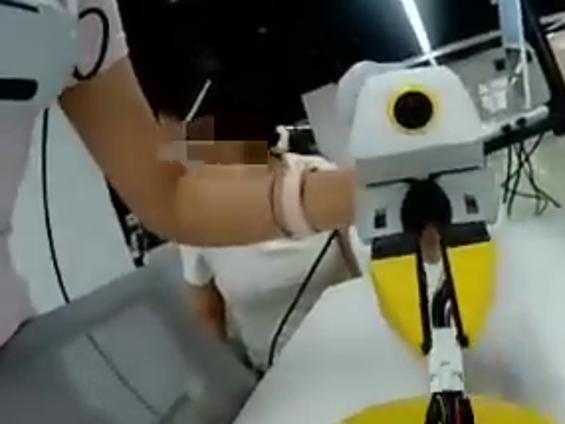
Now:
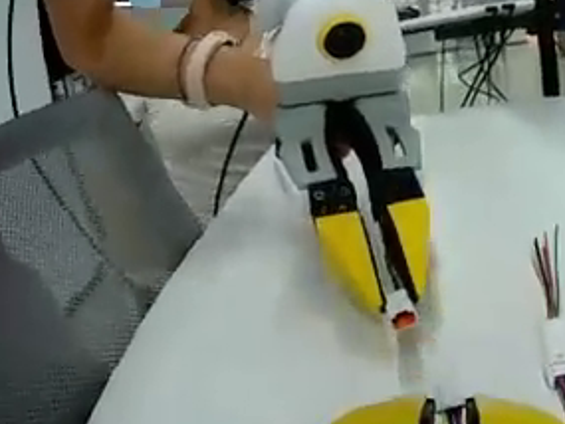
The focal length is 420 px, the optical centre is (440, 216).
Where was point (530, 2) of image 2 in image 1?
[540, 110]
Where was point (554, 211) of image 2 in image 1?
[560, 347]
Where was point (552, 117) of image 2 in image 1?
out of view
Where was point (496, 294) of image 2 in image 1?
out of view
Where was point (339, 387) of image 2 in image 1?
out of view
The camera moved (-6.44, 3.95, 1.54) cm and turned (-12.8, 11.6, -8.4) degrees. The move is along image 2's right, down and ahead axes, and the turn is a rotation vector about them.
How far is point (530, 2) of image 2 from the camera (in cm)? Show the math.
In image 1: (540, 110)
Lens distortion: too large to triangulate
Estimated depth ~ 54.4 cm
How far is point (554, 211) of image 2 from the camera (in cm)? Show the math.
In image 1: (560, 347)
Lens distortion: too large to triangulate
Estimated depth ~ 29.0 cm
